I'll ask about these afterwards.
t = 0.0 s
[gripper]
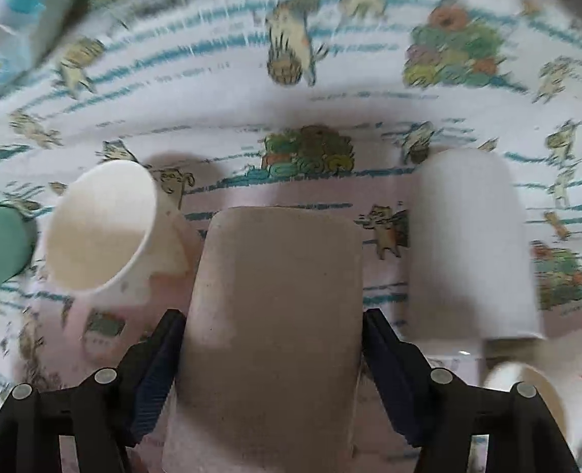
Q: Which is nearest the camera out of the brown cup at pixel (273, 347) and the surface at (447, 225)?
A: The brown cup at pixel (273, 347).
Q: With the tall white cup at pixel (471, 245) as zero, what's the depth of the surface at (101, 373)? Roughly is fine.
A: Approx. -6 centimetres.
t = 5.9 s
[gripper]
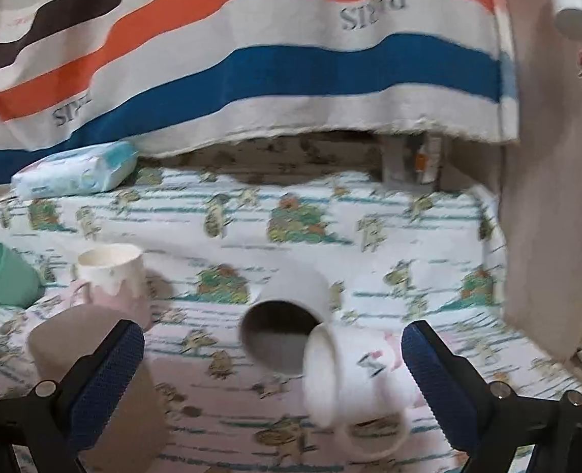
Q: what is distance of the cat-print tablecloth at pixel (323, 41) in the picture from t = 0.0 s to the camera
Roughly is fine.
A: Approx. 14 centimetres.
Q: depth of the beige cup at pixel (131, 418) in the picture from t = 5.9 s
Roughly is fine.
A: Approx. 14 centimetres.
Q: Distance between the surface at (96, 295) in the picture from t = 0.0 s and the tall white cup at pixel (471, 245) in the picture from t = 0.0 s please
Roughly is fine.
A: Approx. 18 centimetres.
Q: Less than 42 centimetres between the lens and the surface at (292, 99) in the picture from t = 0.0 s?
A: Yes.
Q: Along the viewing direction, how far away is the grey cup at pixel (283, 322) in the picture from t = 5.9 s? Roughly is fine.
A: Approx. 32 centimetres.
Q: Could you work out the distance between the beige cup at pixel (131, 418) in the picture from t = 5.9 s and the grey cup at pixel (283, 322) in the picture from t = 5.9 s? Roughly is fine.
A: Approx. 20 centimetres.
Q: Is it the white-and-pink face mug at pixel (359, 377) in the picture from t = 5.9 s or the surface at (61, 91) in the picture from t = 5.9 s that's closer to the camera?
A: The white-and-pink face mug at pixel (359, 377) in the picture from t = 5.9 s.
